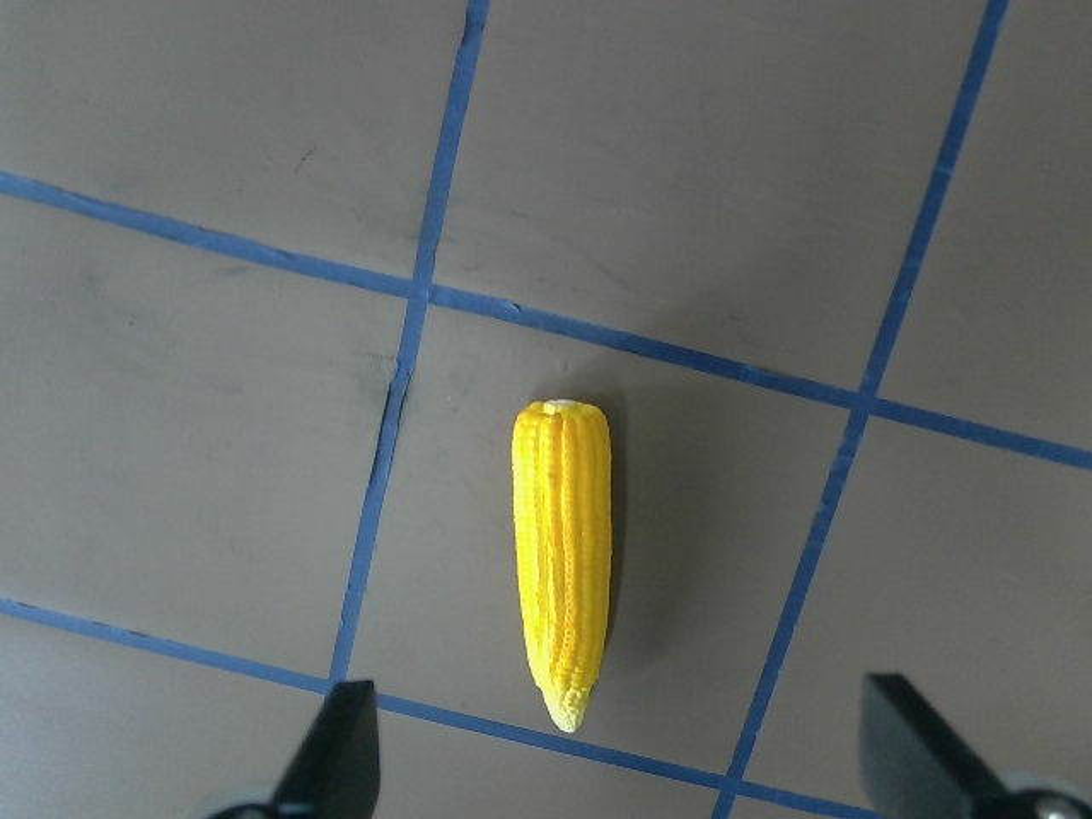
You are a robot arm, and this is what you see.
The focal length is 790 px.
How much is the width of the corn seen at (558, 435)? Roughly is fine.
=> 5 cm
